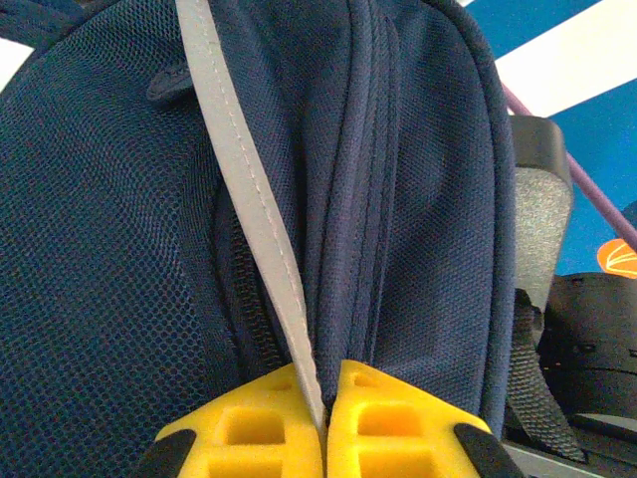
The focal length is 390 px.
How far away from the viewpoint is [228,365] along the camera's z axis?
3.59 inches

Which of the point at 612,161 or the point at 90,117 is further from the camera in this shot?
the point at 612,161

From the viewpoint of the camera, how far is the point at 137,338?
94 mm

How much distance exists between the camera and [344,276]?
0.077m

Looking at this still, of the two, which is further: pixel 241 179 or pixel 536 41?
pixel 536 41

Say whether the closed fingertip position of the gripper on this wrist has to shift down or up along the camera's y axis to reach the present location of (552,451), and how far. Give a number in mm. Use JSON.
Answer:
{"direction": "down", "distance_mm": 32}

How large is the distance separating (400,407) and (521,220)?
0.205ft

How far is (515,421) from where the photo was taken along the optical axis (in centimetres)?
12.7

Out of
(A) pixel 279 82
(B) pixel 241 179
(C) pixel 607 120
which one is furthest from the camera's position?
(C) pixel 607 120

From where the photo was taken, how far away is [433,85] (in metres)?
0.103

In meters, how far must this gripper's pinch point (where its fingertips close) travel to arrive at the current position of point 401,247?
0.037

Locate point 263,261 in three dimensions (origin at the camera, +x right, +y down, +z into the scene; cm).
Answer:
(-1.0, 0.4, 7.0)

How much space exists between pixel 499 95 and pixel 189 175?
82 millimetres

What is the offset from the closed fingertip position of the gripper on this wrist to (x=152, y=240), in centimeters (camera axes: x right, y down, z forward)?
(-4.5, -3.4, 0.7)

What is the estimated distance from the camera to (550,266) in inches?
4.26

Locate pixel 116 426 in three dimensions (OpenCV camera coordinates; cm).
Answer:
(-4.6, 4.3, 8.8)

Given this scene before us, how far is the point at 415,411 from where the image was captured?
2.69 inches

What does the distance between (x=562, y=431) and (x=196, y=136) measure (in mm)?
143

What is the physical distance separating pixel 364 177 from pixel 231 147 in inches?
1.16

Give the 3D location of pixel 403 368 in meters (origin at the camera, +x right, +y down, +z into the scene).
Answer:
(0.019, 0.029, 0.087)

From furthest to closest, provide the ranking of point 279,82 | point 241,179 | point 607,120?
point 607,120, point 279,82, point 241,179

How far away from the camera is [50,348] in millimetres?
94

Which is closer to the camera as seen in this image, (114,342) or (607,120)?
(114,342)

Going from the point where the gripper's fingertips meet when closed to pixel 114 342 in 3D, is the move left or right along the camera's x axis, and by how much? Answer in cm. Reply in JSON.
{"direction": "left", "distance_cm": 5.1}

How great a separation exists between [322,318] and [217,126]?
41 mm

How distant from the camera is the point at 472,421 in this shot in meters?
0.064
